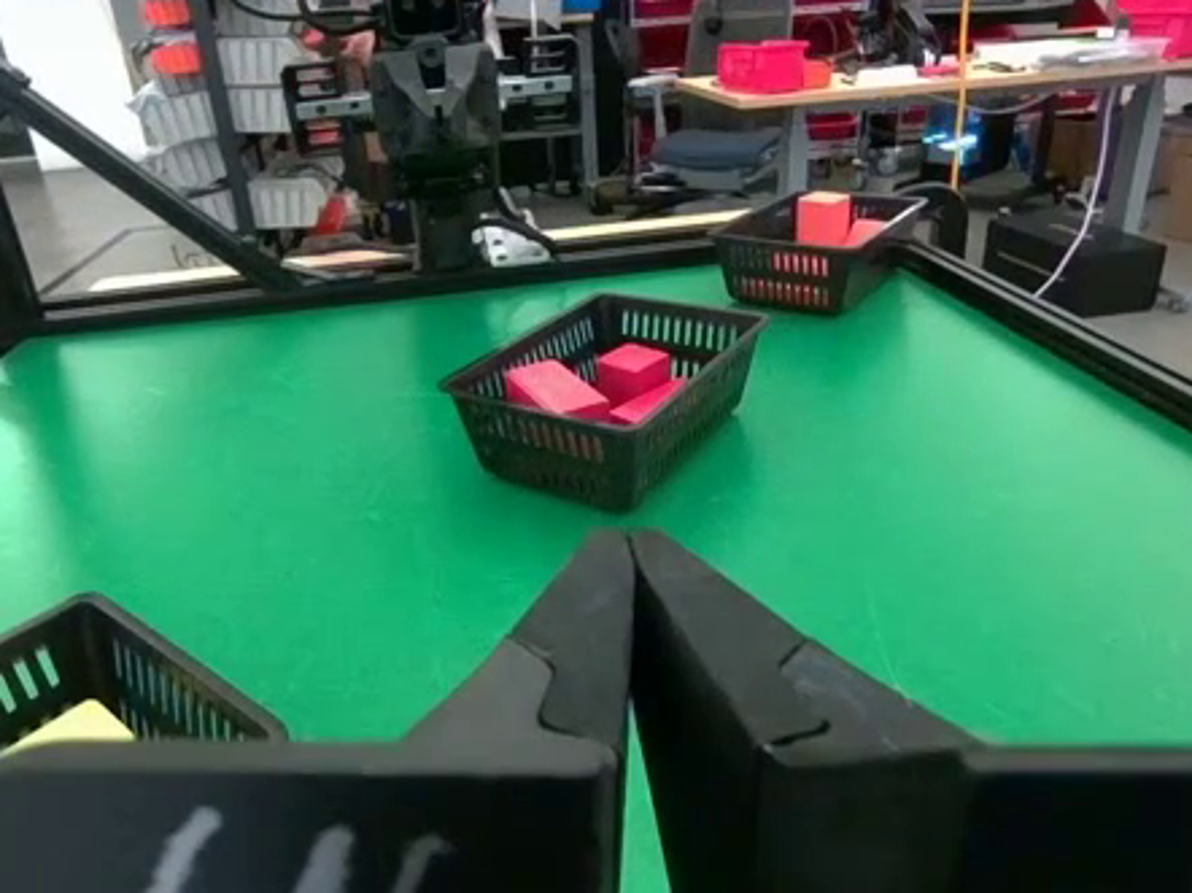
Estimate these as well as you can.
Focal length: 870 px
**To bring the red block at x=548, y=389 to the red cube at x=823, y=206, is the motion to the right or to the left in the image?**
right

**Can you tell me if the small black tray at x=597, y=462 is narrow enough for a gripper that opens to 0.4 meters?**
yes

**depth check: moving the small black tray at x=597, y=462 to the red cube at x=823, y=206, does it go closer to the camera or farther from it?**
farther

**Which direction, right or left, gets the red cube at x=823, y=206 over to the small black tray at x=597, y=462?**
left

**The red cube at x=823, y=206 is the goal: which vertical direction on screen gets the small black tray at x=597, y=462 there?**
up

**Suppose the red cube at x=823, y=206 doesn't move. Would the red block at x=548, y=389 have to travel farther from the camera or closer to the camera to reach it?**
farther

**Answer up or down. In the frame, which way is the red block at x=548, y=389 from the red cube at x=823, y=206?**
down

